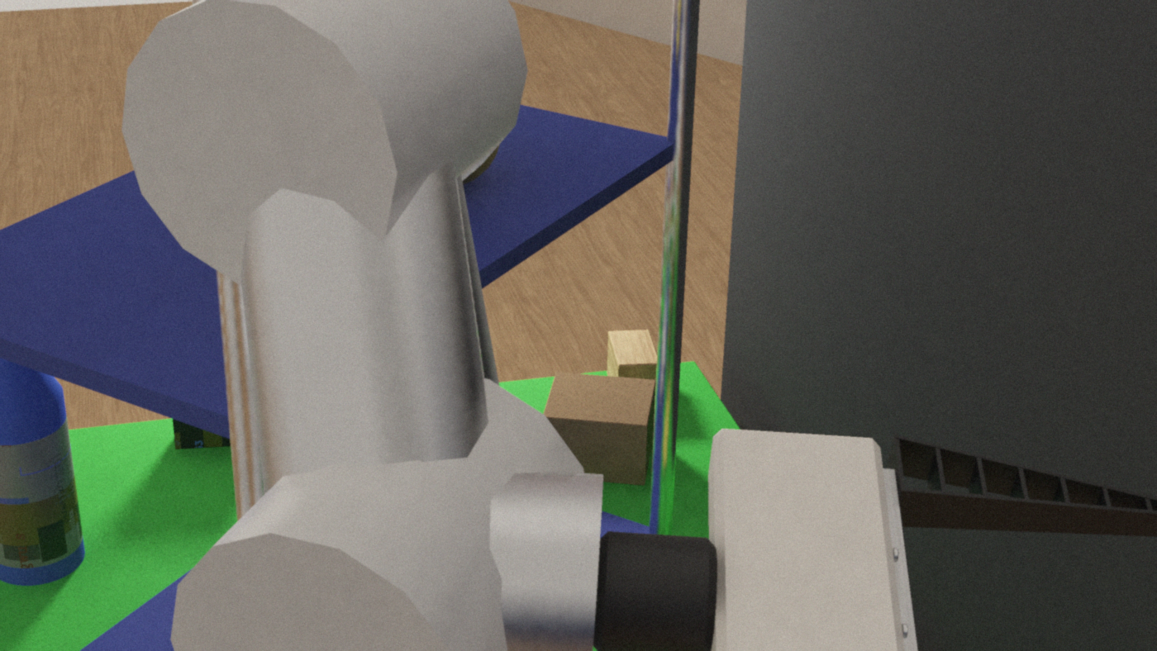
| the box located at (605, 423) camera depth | 131.5 cm |
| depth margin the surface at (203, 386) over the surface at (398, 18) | 22.8 cm |
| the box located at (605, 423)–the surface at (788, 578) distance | 73.7 cm |
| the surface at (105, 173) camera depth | 418.2 cm |
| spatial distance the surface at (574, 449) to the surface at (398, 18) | 77.3 cm |
